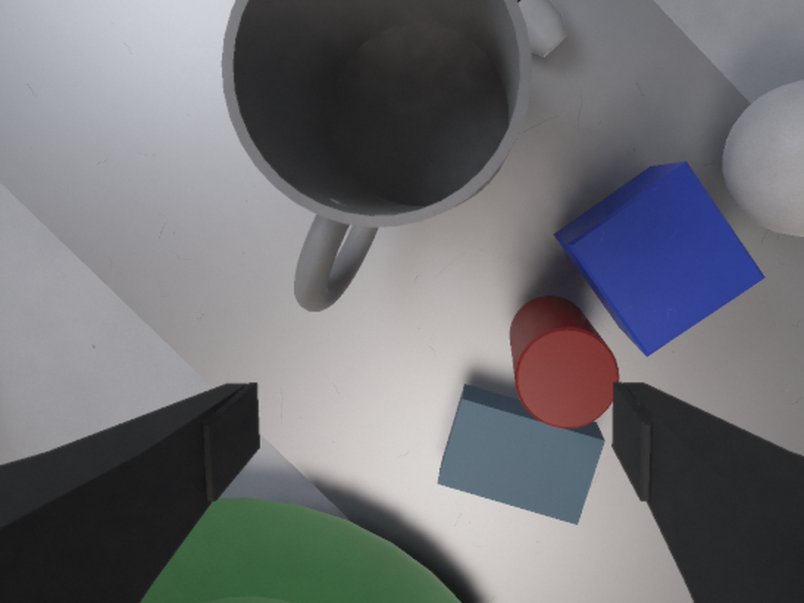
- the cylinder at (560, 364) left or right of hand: Right
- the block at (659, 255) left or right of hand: Right
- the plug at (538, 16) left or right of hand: Right
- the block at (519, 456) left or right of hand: Right
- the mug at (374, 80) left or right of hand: Left
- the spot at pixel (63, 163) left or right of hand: Left
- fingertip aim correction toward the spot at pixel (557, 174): Right 4.4 cm, up 6.1 cm
